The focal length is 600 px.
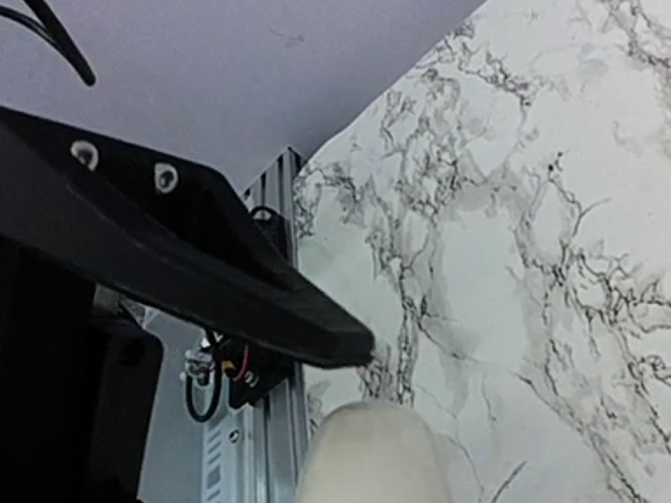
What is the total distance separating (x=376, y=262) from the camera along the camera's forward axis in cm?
42.2

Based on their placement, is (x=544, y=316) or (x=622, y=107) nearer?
(x=544, y=316)

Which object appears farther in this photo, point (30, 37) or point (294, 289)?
point (30, 37)

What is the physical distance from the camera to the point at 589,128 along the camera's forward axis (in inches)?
12.94

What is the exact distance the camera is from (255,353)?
0.44 metres

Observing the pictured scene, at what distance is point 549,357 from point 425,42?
42.6cm

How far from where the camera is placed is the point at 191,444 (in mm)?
489

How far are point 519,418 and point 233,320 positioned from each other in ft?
0.71

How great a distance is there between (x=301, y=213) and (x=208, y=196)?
0.43 meters

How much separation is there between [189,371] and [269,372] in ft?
0.51

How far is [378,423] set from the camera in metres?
0.09

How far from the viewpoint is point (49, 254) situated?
0.09 metres

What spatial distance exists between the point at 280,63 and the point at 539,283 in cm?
41.1

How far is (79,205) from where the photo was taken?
0.09 meters

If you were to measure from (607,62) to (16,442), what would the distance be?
1.224ft

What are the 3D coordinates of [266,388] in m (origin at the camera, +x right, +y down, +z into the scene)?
(-0.052, 0.101, 0.439)

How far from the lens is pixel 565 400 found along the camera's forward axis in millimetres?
250

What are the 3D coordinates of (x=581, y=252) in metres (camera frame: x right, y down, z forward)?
(0.124, -0.001, 0.288)

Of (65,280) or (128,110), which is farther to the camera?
(128,110)

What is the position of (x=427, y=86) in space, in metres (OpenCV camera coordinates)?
(0.079, -0.144, 0.508)

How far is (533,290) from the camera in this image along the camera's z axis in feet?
0.98

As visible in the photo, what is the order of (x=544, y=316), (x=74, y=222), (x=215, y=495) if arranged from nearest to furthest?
1. (x=74, y=222)
2. (x=544, y=316)
3. (x=215, y=495)

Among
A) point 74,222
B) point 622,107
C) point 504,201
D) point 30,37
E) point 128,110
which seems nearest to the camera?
point 74,222
